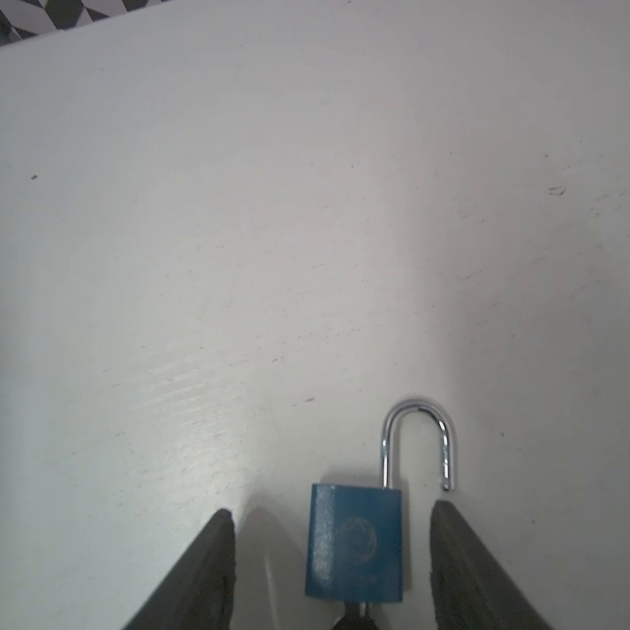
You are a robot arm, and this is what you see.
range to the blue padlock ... 90 millimeters.
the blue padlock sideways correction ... Right: 10 millimeters.
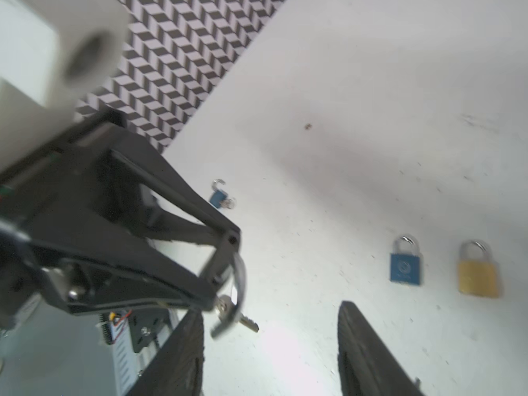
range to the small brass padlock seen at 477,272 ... 210 millimeters.
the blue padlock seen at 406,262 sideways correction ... Right: 133 millimeters.
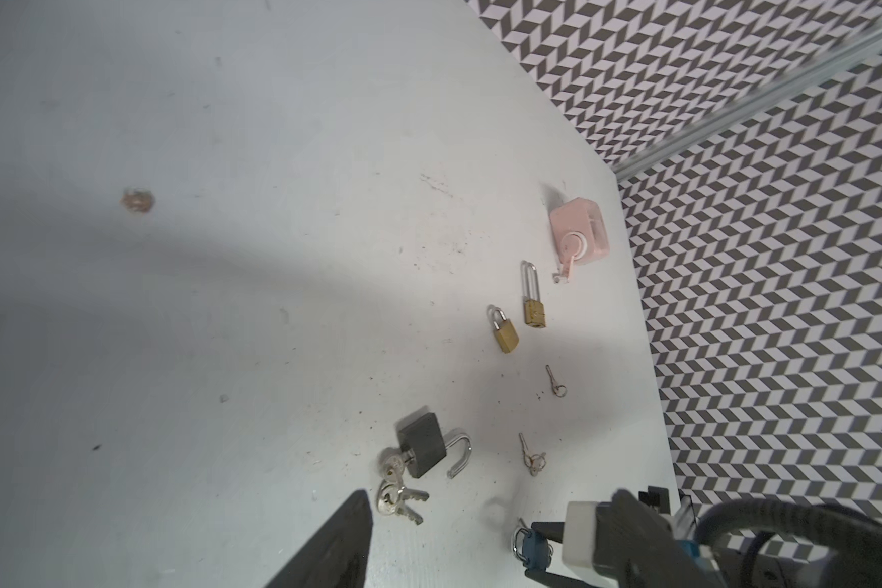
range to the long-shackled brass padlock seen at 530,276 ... 414 millimeters.
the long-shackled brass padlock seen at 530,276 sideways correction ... Right: 59 millimeters.
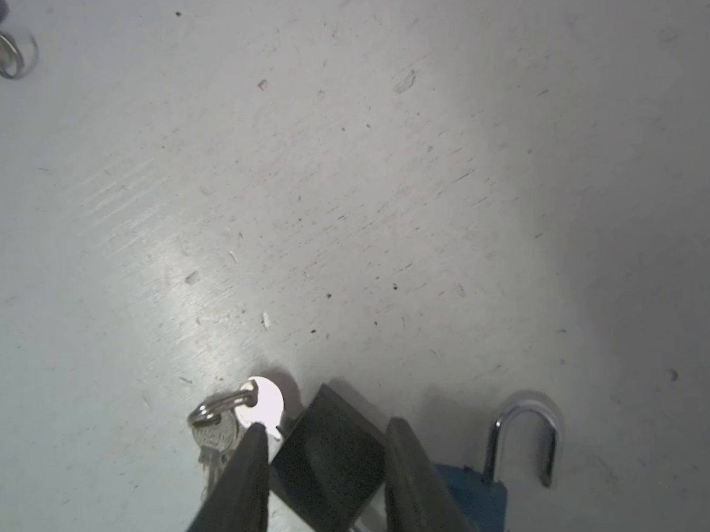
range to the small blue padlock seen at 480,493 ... 97 millimeters.
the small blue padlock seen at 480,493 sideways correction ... Right: 46 millimeters.
